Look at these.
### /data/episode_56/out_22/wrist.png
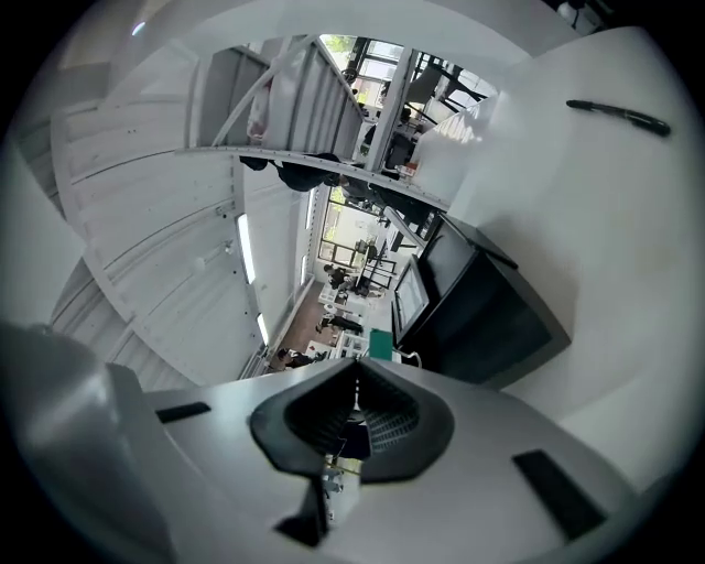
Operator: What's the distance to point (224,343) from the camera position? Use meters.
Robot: 2.60
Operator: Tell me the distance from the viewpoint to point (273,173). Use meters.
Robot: 2.61
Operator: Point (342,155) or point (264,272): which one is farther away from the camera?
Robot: point (264,272)
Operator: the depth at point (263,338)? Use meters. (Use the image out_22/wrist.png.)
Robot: 3.63
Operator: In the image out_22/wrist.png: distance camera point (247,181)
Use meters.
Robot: 1.83
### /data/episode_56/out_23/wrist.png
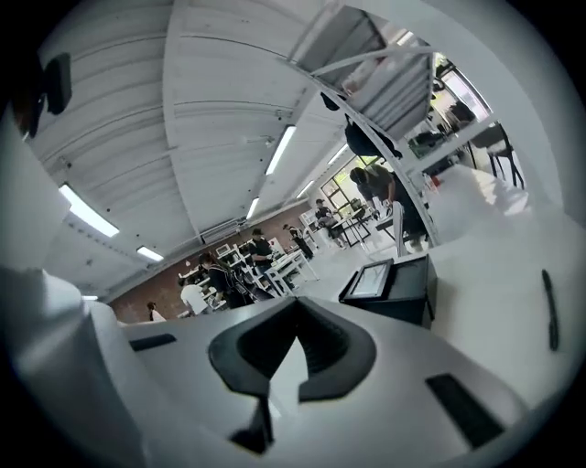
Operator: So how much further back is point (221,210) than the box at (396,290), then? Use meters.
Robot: 3.48
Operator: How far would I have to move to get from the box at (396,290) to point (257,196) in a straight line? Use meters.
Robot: 3.84
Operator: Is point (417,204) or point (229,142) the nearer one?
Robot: point (417,204)
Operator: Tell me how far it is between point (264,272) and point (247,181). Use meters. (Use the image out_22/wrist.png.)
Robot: 2.22
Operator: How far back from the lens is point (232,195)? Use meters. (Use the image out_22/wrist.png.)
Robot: 1.89
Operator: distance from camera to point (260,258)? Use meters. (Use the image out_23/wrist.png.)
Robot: 3.06
